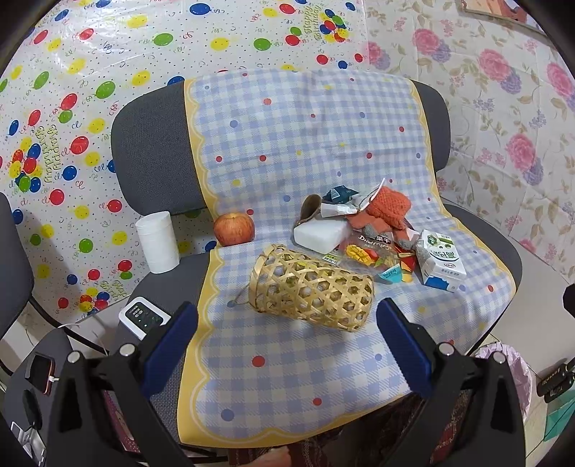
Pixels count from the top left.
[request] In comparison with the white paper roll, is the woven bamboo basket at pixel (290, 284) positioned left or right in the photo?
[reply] right
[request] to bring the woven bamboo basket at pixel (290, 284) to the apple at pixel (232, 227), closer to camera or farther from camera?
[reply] farther
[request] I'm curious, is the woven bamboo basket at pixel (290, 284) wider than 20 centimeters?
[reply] no
